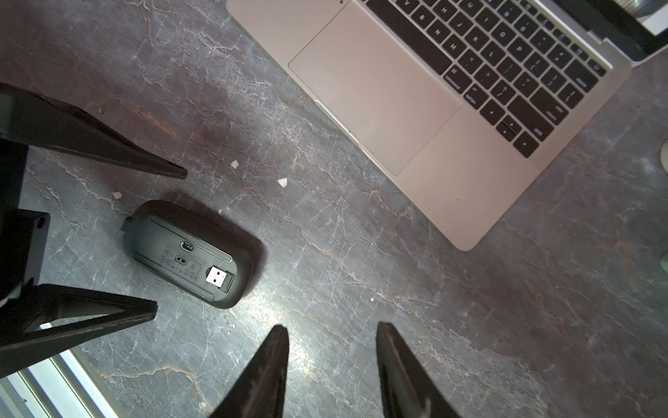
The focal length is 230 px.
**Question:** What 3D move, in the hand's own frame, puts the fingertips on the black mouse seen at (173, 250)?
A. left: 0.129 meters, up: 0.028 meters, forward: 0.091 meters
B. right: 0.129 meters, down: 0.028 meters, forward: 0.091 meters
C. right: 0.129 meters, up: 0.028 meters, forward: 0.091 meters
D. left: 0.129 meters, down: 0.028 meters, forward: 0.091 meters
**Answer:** D

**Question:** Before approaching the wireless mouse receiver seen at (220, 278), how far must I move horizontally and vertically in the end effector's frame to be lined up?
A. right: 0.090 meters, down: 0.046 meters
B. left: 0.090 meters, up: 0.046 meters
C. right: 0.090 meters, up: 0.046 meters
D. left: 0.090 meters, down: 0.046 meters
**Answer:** D

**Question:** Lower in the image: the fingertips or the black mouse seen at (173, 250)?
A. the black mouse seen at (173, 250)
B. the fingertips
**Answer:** B

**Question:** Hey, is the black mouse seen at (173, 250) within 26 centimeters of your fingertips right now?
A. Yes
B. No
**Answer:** A

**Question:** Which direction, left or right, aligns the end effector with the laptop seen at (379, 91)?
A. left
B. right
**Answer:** B

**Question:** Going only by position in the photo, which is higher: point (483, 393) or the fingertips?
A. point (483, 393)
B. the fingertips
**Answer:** B

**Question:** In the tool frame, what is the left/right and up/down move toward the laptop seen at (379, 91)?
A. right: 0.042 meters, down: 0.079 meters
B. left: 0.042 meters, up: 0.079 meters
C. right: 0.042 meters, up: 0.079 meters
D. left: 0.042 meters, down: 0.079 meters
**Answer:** C

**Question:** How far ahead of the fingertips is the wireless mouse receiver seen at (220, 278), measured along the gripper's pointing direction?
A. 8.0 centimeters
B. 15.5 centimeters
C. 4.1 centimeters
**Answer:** A

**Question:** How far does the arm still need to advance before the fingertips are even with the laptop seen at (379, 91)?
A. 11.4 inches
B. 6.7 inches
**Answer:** B

